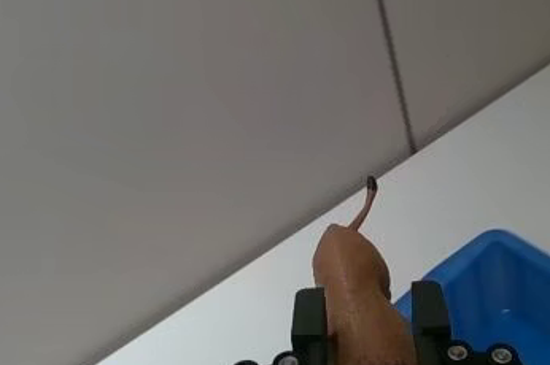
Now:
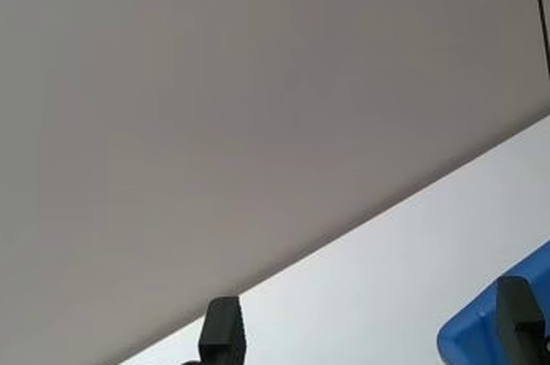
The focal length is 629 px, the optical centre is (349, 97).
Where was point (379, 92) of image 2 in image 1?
[231, 148]
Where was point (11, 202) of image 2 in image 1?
out of view
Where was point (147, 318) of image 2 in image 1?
out of view
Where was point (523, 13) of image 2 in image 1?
[377, 61]
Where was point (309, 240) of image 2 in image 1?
[162, 302]
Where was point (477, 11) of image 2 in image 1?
[330, 62]
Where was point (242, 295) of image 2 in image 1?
out of view
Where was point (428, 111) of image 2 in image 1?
[284, 163]
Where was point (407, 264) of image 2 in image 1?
[263, 324]
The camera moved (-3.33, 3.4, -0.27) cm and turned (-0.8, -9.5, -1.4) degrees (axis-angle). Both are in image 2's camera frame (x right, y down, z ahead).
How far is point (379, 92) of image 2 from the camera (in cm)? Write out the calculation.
In image 1: (231, 148)
Lens distortion: small
Corrected for the turn = (231, 148) rotated by (0.8, 9.5, 1.4) degrees = (336, 137)
Disparity in y = 137 - 92 = 45 px
Pixels from centre = 137 - 97 = 40 px
Depth = (focal length · move down - pixels from centre · move ahead) / disparity = (629 · 3.4 - 40 · (-0.27)) / 45 = (2138.6 - (-10.8)) / 45 = 2149.4 / 45 = 47.8 cm
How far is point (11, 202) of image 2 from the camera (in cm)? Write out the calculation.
In image 1: out of view, so can't triangulate
Depth by eye ≈ 38.6 cm
